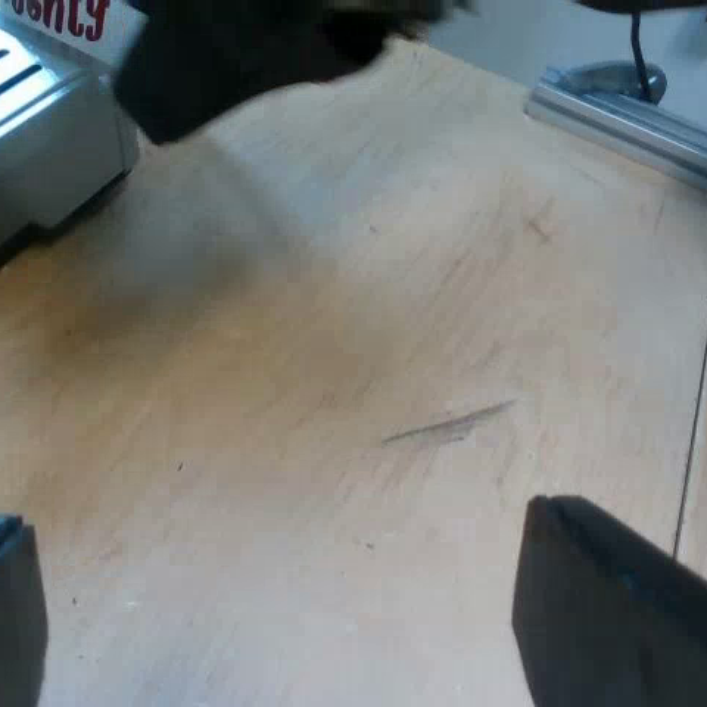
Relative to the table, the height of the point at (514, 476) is 0 mm.
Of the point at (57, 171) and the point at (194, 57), the point at (57, 171) is lower.
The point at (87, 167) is 29 mm above the table.
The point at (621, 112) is 19 mm above the table.
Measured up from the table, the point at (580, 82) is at 20 mm.
